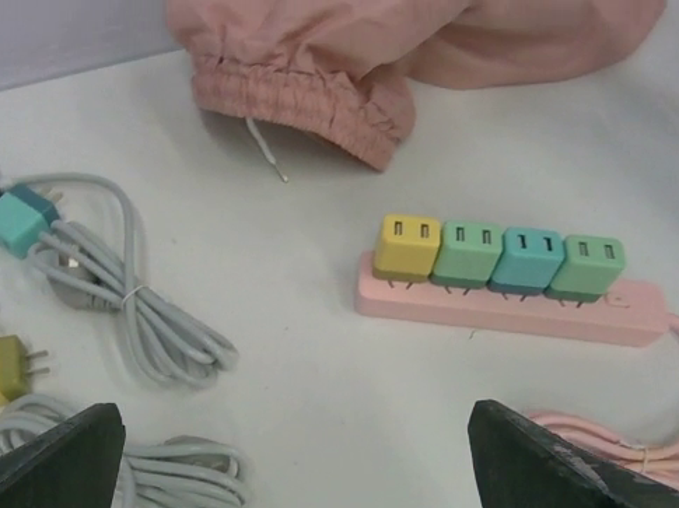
1. How far is the teal plug located at (20, 216) away from the pink cloth located at (304, 62)?
24.0 cm
2. 3 cm wide hole, the yellow charger located at (410, 233) pass or not
nope
